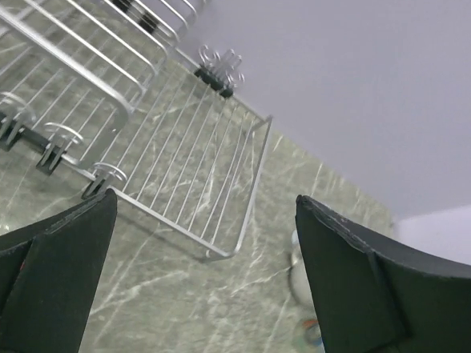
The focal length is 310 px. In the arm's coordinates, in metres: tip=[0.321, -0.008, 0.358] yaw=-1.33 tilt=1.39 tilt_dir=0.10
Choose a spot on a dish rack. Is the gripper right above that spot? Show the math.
Dish rack: at (146, 142)
Going straight down, the gripper lands at: (57, 272)
Error right in the picture: about 0.096 m
Error up in the picture: about 0.223 m
Picture right, in the arm's axes = (cos(yaw), sin(yaw)) = (cos(-1.33), sin(-1.33)) = (0.238, -0.971)
Picture up, in the arm's axes = (-sin(yaw), cos(yaw)) = (0.971, 0.238)
Move = error right * picture right + error up * picture up = 0.096 * (0.238, -0.971) + 0.223 * (0.971, 0.238) = (0.239, -0.040) m
Goal = tip + move = (0.321, -0.008) + (0.239, -0.040) = (0.560, -0.048) m
Length of the move = sqrt(0.239^2 + (-0.040)^2) = 0.242 m
Lined up (within 0.02 m)? 0.242 >= 0.02, so no
